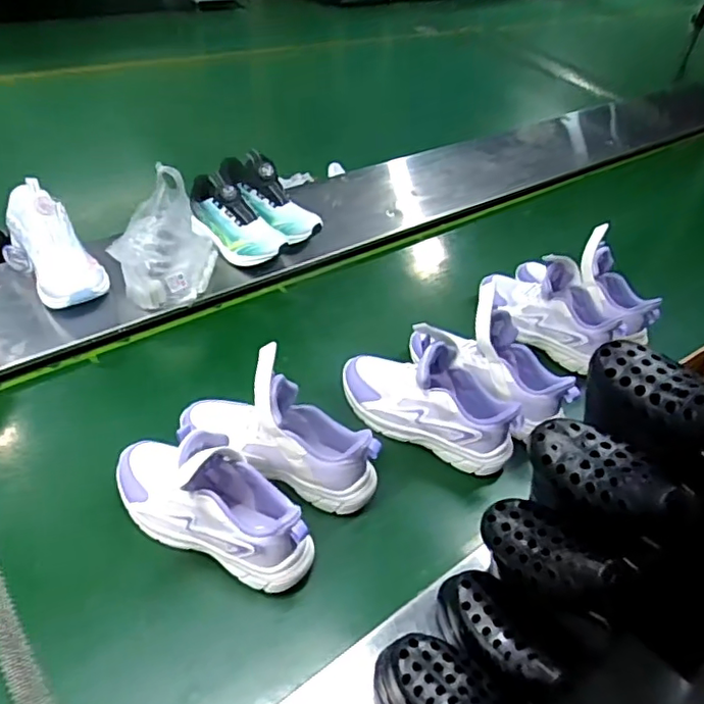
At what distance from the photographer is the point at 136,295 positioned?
3.005 feet

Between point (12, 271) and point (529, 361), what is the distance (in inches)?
31.91

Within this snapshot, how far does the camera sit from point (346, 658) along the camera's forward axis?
601 millimetres

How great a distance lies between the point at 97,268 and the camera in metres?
0.926

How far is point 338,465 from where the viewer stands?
70.2 centimetres

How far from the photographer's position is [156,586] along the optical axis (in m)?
0.646

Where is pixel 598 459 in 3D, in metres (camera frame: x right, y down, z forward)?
(0.226, 0.099, 0.557)

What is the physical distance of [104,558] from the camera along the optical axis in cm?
66.0

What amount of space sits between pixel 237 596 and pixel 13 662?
0.718ft

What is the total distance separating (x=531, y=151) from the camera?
151.2 centimetres

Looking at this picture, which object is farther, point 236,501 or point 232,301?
point 232,301

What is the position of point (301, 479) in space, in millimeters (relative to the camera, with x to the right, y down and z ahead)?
(-60, 150, 716)

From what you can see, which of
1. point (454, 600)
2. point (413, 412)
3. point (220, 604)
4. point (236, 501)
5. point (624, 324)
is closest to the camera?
point (454, 600)

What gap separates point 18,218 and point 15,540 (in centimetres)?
48.0

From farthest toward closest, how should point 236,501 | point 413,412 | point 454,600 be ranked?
point 413,412 > point 236,501 > point 454,600

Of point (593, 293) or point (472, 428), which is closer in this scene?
point (472, 428)

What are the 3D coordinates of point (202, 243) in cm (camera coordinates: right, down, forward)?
(-24.9, -18.1, 101.2)

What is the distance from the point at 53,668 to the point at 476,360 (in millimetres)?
616

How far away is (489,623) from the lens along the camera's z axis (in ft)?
1.834

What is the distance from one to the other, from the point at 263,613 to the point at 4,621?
0.850 ft

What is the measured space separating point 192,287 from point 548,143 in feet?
3.741

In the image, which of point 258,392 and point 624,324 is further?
point 624,324

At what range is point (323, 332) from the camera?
1.005 meters
